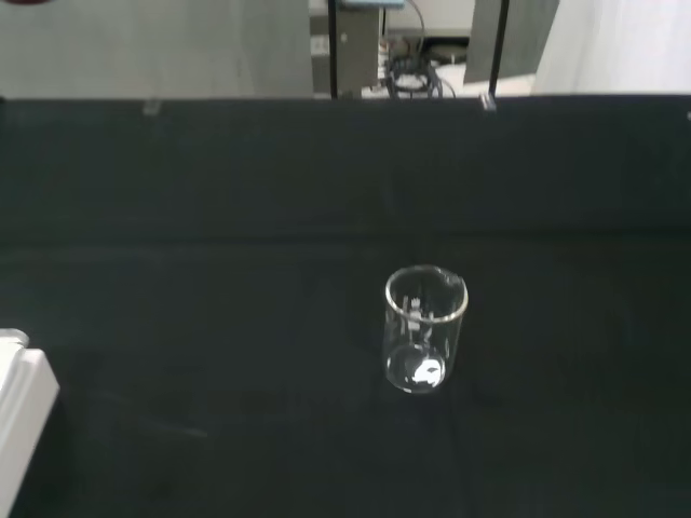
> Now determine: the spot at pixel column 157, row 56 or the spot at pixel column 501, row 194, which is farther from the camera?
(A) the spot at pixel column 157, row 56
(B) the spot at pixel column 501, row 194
A
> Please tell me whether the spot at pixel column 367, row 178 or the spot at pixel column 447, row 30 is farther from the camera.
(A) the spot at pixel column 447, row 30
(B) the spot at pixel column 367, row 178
A
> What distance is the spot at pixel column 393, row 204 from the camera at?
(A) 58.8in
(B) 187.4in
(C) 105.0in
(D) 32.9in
D
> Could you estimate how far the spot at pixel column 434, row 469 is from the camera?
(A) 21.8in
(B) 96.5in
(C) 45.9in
A
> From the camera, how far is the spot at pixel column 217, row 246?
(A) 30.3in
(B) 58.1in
A
